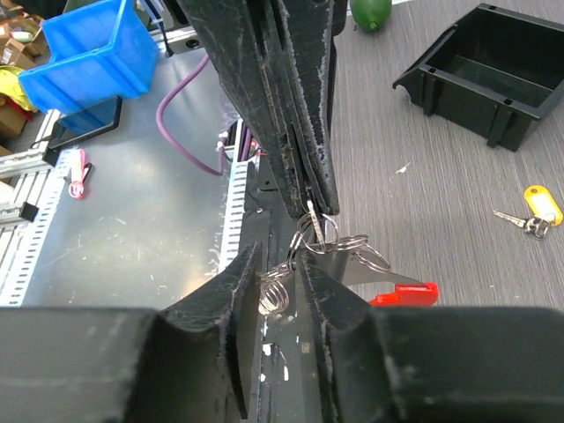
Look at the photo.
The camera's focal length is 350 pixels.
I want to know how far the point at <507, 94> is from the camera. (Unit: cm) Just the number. 43.3
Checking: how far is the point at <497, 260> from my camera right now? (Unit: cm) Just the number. 35.9
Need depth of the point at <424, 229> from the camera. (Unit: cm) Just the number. 39.5
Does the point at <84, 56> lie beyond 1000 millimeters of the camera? Nope.
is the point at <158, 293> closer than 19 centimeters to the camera Nope.
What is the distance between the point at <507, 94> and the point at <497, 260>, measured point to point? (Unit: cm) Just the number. 22.1
